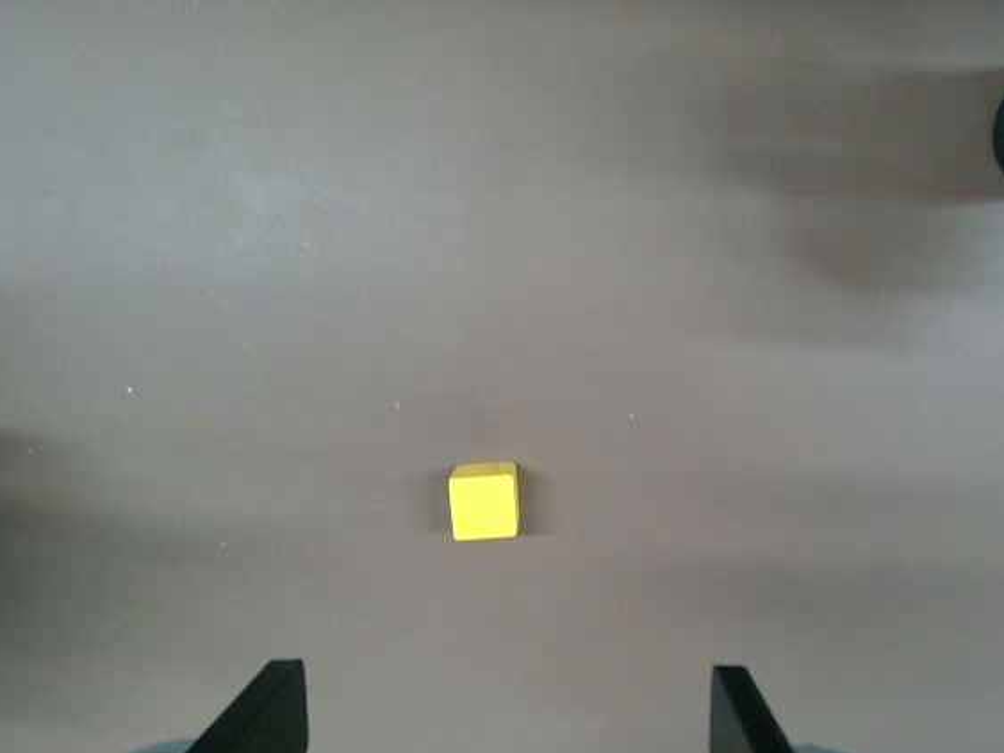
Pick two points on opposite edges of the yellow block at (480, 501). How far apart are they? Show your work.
True size ~ 5.1 cm
Endpoints: (450, 501), (518, 501)
Size in the image = 518 - 450 = 68 px
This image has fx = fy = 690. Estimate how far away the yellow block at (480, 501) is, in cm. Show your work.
Distance from the camera = focal length * true size / size in the image = 690 * 5.1 / 68 = 51.7 cm
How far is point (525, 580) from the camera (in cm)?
58.9
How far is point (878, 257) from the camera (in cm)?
54.1
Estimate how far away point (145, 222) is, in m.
0.541
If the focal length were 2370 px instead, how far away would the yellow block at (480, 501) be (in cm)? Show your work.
Distance from the camera = focal length * true size / size in the image = 2370 * 5.1 / 68 = 177.8 cm
